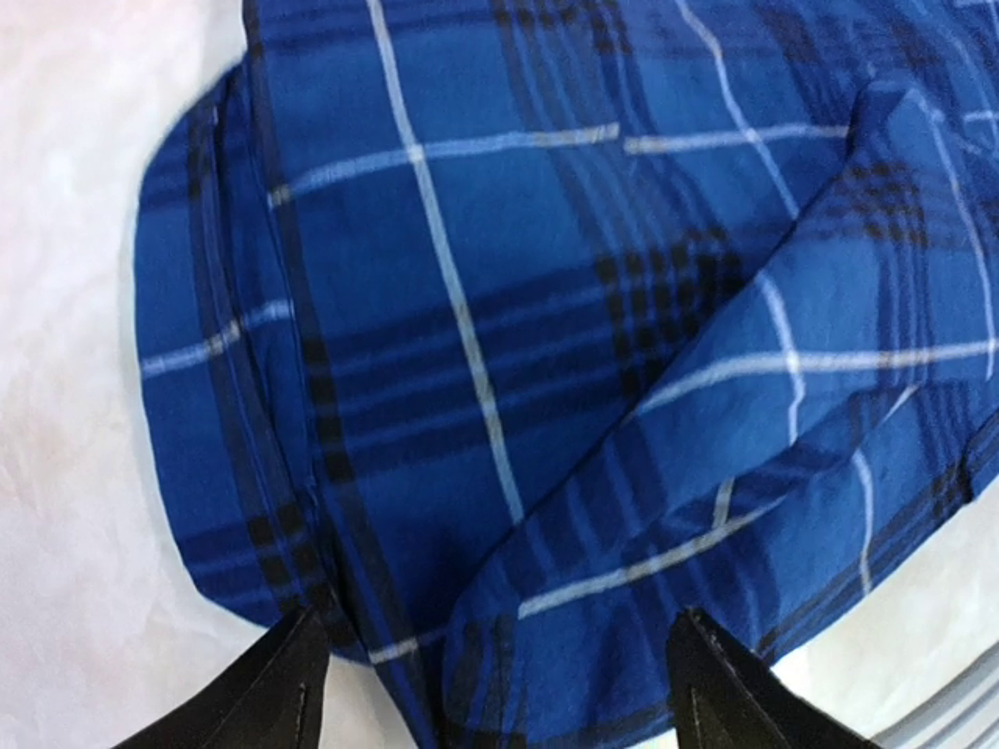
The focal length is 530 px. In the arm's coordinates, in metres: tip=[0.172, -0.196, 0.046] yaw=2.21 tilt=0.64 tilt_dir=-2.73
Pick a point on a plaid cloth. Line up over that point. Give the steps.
Plaid cloth: pixel (567, 323)
Spot straight below the gripper: (479, 608)
Gap right in the image ≈ 0.023 m
Gap up in the image ≈ 0.071 m
Image right, in the arm's axes = (cos(yaw), sin(yaw)) = (cos(2.21), sin(2.21)) = (-0.597, 0.803)
Image up, in the arm's axes = (-sin(yaw), cos(yaw)) = (-0.803, -0.597)
Move = gap right × image right + gap up × image up = 0.023 × (-0.597, 0.803) + 0.071 × (-0.803, -0.597) = (-0.071, -0.024) m
New position = tip + move = (0.172, -0.196) + (-0.071, -0.024) = (0.101, -0.220) m
Distance to move = √((-0.071)² + (-0.024)²) = 0.075 m
Lined up to begin with (within 0.02 m)? 0.075 ≥ 0.02, so no
